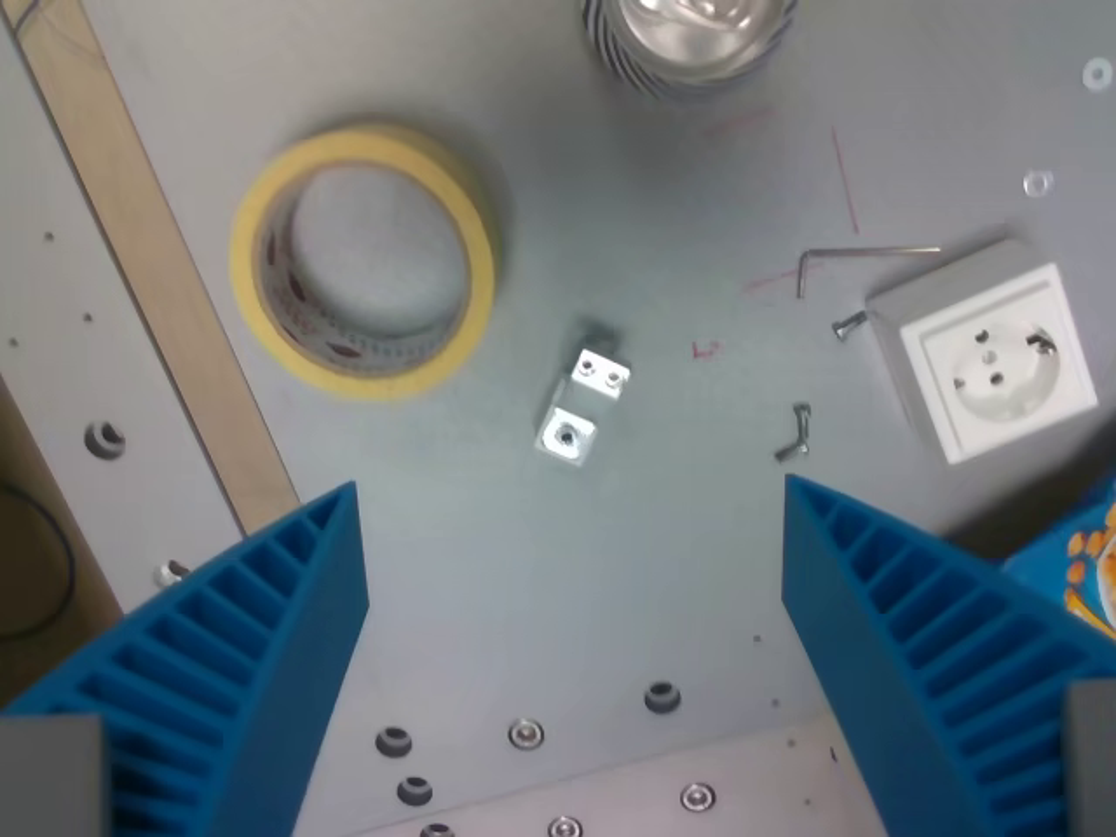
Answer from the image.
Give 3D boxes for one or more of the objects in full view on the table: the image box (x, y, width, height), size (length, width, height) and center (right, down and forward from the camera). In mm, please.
- white power socket: [868, 241, 229, 223], [66, 66, 47], [169, -29, 435] mm
- yellow tape roll: [230, 126, 267, 273], [99, 99, 53], [-73, -64, 423] mm
- small white bracket: [535, 349, 96, 117], [51, 24, 31], [10, -8, 453] mm

